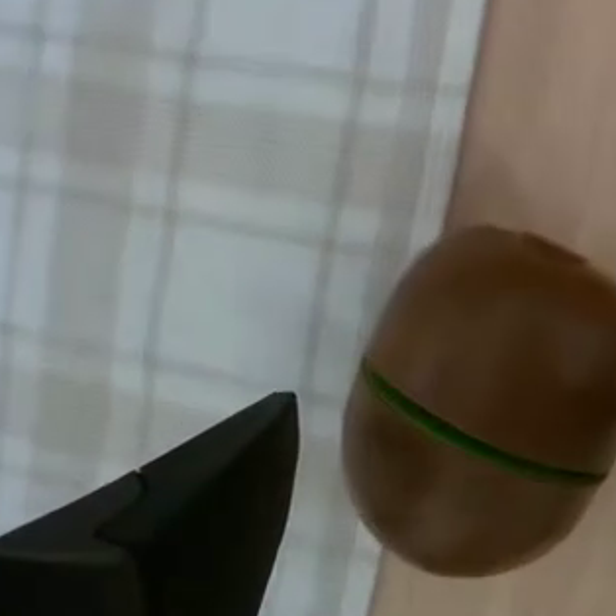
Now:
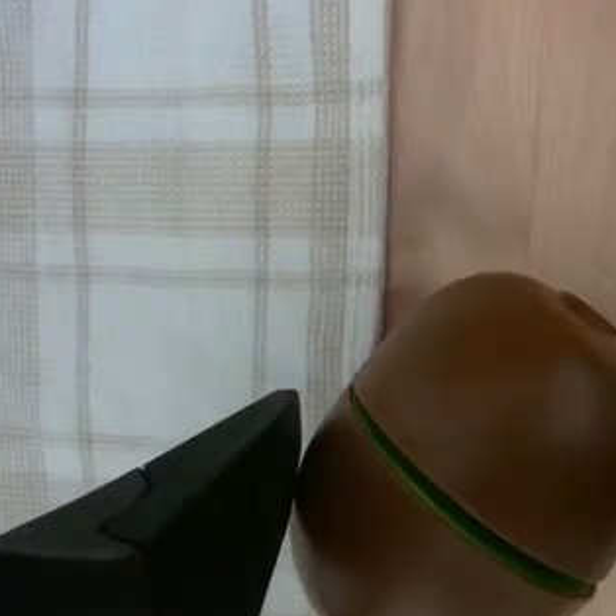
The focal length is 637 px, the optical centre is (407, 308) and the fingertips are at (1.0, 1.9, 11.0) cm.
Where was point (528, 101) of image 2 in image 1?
[591, 116]
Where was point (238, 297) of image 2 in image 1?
[306, 252]
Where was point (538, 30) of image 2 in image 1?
[610, 57]
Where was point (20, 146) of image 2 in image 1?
[131, 93]
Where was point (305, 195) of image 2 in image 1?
[380, 173]
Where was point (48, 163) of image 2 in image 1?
[153, 112]
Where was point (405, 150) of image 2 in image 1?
[475, 144]
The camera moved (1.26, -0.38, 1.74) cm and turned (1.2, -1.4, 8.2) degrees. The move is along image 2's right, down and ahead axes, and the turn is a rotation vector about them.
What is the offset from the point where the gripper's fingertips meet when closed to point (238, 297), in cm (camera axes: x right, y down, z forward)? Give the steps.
Match in image 1: (306, 252)
Lens distortion: small
Without the rotation = (306, 252) rotated by (-1.2, 1.4, -8.2) degrees = (316, 279)
Disparity in x = 316 - 238 = 78 px
Pixels from centre = 316 - 407 = -91 px
Depth = (focal length * move right - pixels from centre * move ahead) / disparity = (637 * 1.26 - (-91) * 1.74) / 78 = (802.62 - (-158.34)) / 78 = 960.96 / 78 = 12.3 cm
Right of the camera = (x - centre x) * depth / focal length = (238 - 407) * 12.3 / 637 = -3.3 cm
Down from the camera = (y - centre y) * depth / focal length = (297 - 308) * 12.3 / 637 = -0.2 cm
Offset = (right, down, depth) - fingertips = (-3.3, -0.2, 12.3) - (1.0, 1.9, 11.0) = (-4.3, -2.1, 1.3) cm
Is that point where the fingertips would close? no
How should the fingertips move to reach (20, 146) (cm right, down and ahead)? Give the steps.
Match in image 1: (131, 93)
Lens distortion: small
Without the rotation = (131, 93) rotated by (-1.2, 1.4, -8.2) degrees = (125, 150)
Disparity in x = 125 - 20 = 105 px
Pixels from centre = 125 - 407 = -282 px
Depth = (focal length * move right - pixels from centre * move ahead) / disparity = (637 * 1.26 - (-282) * 1.74) / 105 = (802.62 - (-490.68)) / 105 = 1293.3 / 105 = 12.3 cm
Right of the camera = (x - centre x) * depth / focal length = (20 - 407) * 12.3 / 637 = -7.5 cm
Down from the camera = (y - centre y) * depth / focal length = (146 - 308) * 12.3 / 637 = -3.1 cm
Offset = (right, down, depth) - fingertips = (-7.5, -3.1, 12.3) - (1.0, 1.9, 11.0) = (-8.5, -5.0, 1.3) cm
Is that point where the fingertips would close? no
